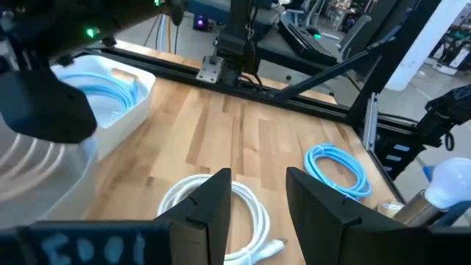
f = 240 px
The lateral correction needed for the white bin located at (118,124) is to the left.
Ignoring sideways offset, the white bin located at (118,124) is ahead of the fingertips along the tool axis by twenty-six centimetres.
